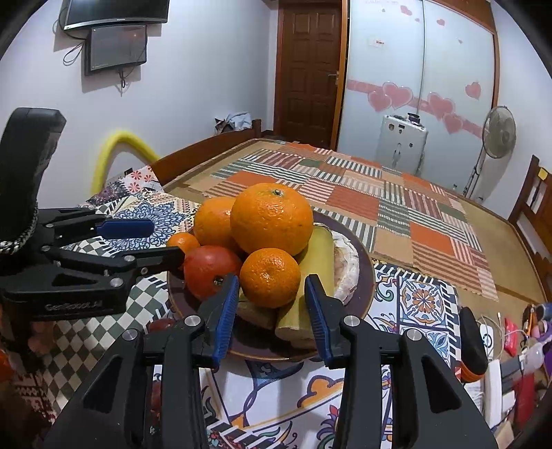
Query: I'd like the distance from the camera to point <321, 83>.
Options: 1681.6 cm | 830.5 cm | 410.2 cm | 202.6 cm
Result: 202.6 cm
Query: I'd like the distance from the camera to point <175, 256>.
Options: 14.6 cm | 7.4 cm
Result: 14.6 cm
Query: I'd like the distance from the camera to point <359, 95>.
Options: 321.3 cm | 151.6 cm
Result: 151.6 cm
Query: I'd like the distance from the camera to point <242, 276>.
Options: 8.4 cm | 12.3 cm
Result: 12.3 cm
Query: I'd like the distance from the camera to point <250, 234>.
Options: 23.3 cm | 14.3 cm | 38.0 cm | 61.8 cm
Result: 14.3 cm
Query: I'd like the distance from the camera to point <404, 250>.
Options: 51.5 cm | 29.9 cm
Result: 51.5 cm
